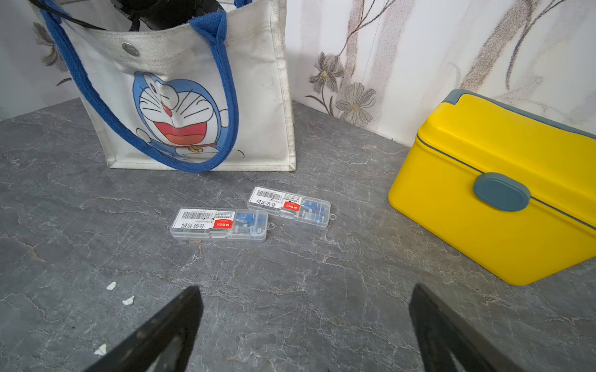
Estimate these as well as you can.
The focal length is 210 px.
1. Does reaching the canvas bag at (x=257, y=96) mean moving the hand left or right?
left
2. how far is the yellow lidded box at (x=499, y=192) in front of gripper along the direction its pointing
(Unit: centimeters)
13.4
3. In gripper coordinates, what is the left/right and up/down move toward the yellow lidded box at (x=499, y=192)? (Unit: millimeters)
right: 209 and down: 23
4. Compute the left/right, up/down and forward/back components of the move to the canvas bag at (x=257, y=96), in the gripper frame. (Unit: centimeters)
left: 6.4, up: 5.6 and forward: 24.4
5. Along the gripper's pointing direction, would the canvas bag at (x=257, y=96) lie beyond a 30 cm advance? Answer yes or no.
no
